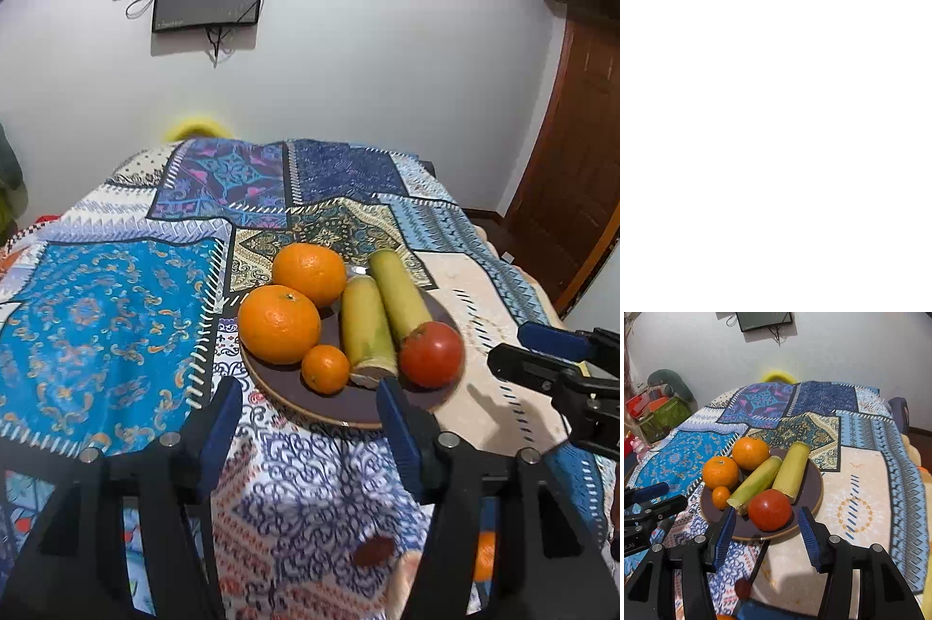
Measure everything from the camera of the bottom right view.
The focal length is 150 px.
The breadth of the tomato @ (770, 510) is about 4.9 cm.
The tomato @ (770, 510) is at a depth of 15.9 cm.
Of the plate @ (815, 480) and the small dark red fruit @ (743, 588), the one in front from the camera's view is the small dark red fruit.
